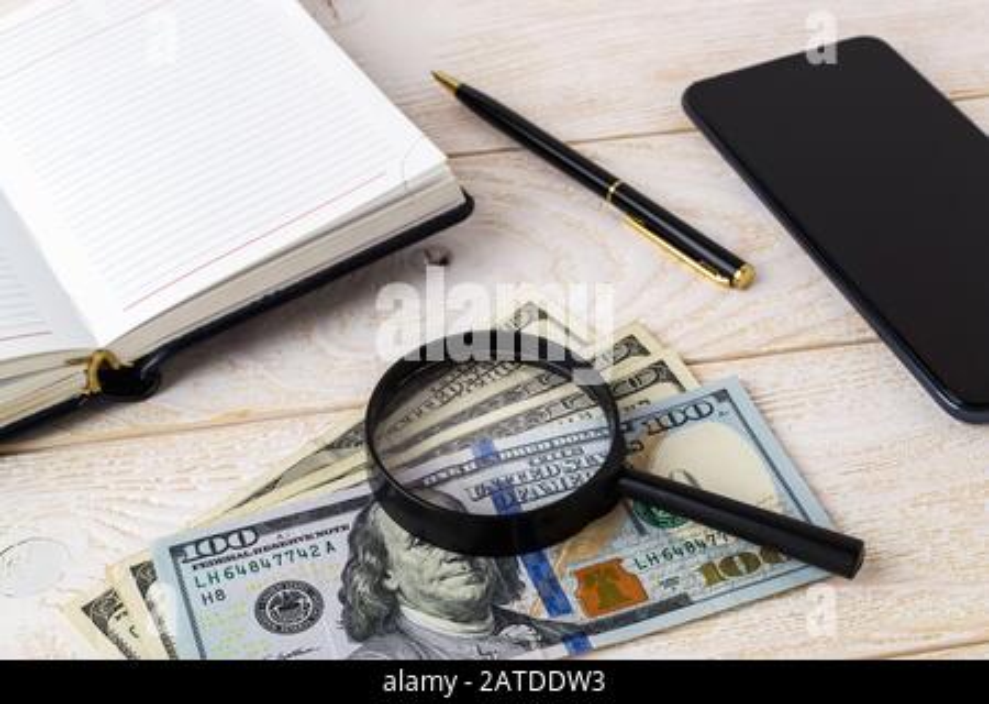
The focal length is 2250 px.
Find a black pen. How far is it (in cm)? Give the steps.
Location: (612, 192)
Opposite edges: (434, 71), (748, 284)
Apparent span = √((748 − 434)² + (284 − 71)²) = 379 px
Actual span ≈ 10.4 cm
Depth = focal length × actual span ÷ apparent span = 2250 × 10.4 ÷ 379 = 61.7 cm
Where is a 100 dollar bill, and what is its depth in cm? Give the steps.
Location: (491, 599)
Opposite edges: (174, 612), (820, 507)
Apparent span = √((820 − 174)² + (612 − 507)²) = 654 px
Actual span ≈ 15.5 cm
Depth = focal length × actual span ÷ apparent span = 2250 × 15.5 ÷ 654 = 53.3 cm
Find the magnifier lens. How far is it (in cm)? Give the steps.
Location: (491, 436)
Opposite edges: (370, 436), (612, 436)
Apparent span = 612 − 370 = 242 px
Actual span ≈ 5.9 cm
Depth = focal length × actual span ÷ apparent span = 2250 × 5.9 ÷ 242 = 54.9 cm
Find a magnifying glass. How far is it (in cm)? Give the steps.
Location: (532, 458)
Opposite edges: (370, 410), (862, 551)
Apparent span = √((862 − 370)² + (551 − 410)²) = 512 px
Actual span ≈ 12.3 cm
Depth = focal length × actual span ÷ apparent span = 2250 × 12.3 ÷ 512 = 54.1 cm
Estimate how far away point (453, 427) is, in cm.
54.7
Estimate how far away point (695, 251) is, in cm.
60.7
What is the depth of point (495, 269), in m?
0.61
